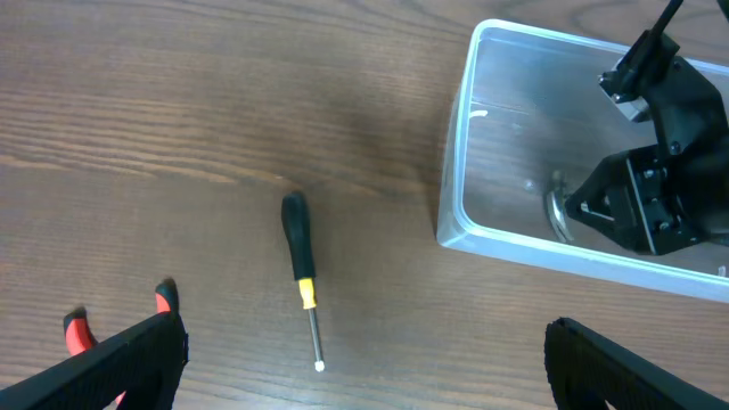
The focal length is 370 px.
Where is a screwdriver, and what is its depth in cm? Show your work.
Pixel: (294, 210)
Opposite edges: (291, 193), (317, 370)
Size in the image = √((317 - 291)² + (370 - 193)²) = 179 px
Actual size ≈ 15.1 cm
Distance from the camera = focal length · actual size / size in the image = 370 · 15.1 / 179 = 31.2 cm
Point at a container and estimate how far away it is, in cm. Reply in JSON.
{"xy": [538, 123], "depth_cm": 38.5}
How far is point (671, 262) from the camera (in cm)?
34.8
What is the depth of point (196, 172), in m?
0.345
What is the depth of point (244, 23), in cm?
40.4
